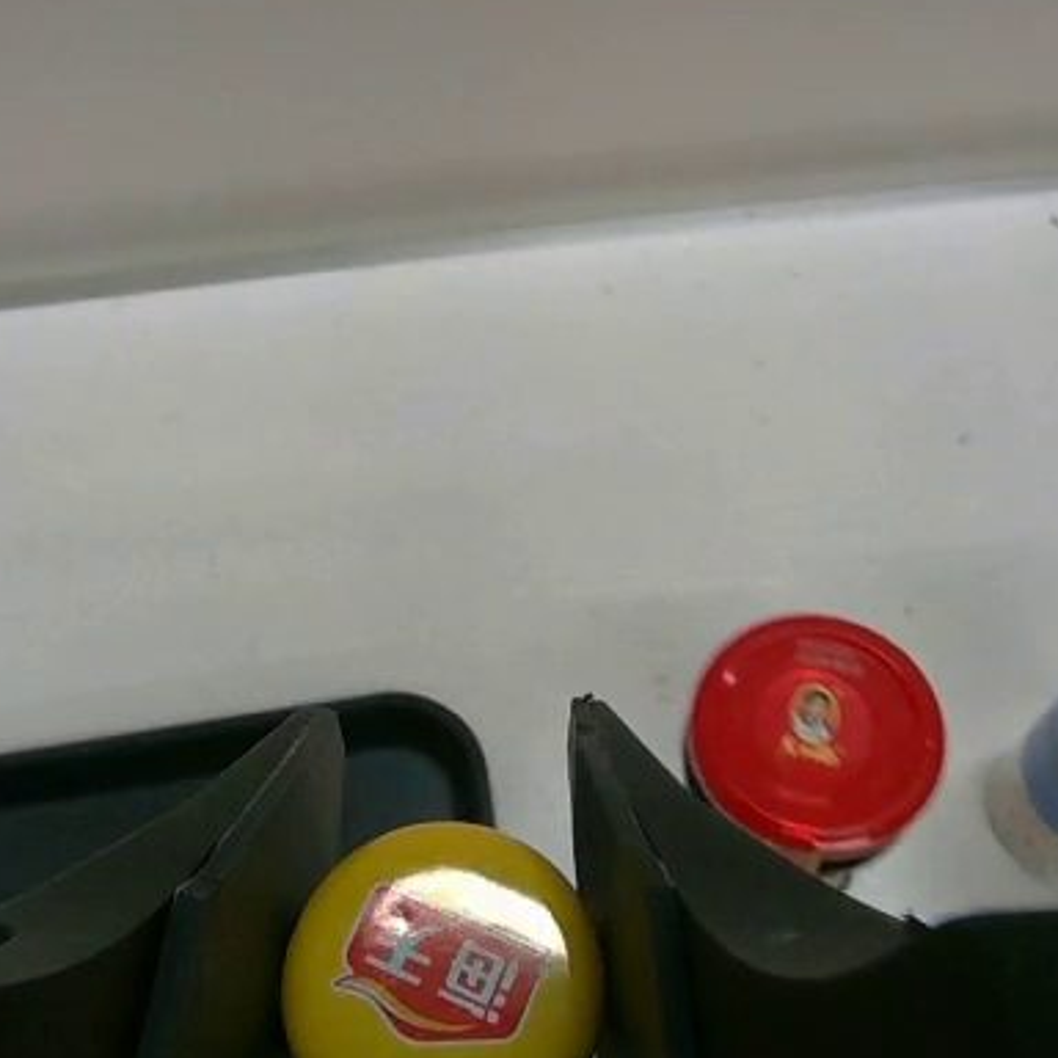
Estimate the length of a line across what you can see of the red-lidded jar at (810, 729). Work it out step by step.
Real size ≈ 6.3 cm
Edge pixels: (714, 662), (922, 807)
Size in pixels = sqrt((922 - 714)^2 + (807 - 662)^2) = 254 px
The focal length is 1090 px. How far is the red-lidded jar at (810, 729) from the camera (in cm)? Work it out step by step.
Depth = focal length * real size / size in pixels = 1090 * 6.3 / 254 = 27.0 cm
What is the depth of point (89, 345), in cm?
54.6
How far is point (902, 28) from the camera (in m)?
0.475
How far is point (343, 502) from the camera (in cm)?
48.8
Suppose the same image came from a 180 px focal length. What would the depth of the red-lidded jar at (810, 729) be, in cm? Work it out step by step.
Depth = focal length * real size / size in pixels = 180 * 6.3 / 254 = 4.5 cm
